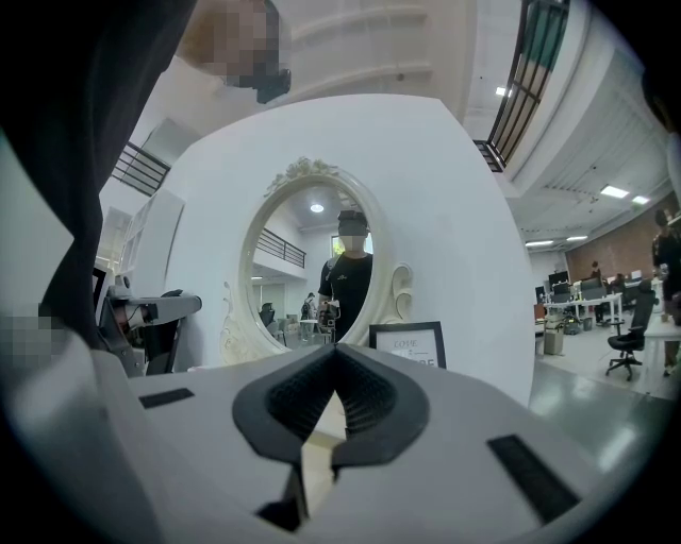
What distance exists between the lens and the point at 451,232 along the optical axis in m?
0.376

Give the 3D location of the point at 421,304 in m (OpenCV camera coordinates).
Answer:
(0.199, 0.087, 0.359)

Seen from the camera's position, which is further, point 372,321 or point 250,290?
point 250,290

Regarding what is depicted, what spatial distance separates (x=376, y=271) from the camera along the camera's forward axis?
372 mm

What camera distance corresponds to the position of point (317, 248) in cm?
52.0

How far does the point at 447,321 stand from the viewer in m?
0.334

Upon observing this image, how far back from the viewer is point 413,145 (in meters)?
0.468

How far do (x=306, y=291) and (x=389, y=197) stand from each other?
0.385m

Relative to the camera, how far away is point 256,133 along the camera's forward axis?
78.7 centimetres

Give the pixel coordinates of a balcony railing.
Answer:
(532, 75)

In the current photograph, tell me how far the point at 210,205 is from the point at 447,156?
113.8 cm

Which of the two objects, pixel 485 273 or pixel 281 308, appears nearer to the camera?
pixel 485 273

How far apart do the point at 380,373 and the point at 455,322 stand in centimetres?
37.6

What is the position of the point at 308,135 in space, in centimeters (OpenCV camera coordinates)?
(-14.6, -61.9, 61.5)

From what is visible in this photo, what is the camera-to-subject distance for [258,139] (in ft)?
2.460

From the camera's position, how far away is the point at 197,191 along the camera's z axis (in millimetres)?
831

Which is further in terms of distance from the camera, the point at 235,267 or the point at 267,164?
the point at 267,164

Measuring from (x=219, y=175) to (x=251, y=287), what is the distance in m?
0.805
